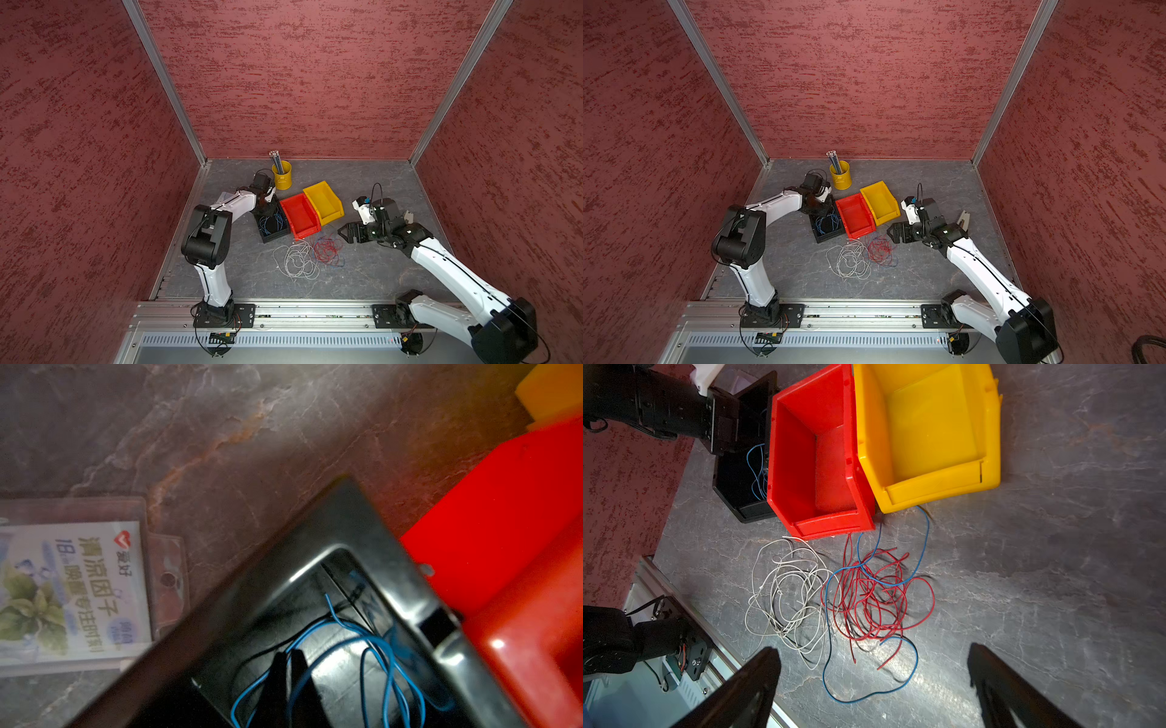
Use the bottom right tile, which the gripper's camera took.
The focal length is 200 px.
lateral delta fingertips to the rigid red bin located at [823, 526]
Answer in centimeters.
6.3 cm to the left.
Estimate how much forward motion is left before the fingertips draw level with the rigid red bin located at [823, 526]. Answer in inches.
7.0 in.
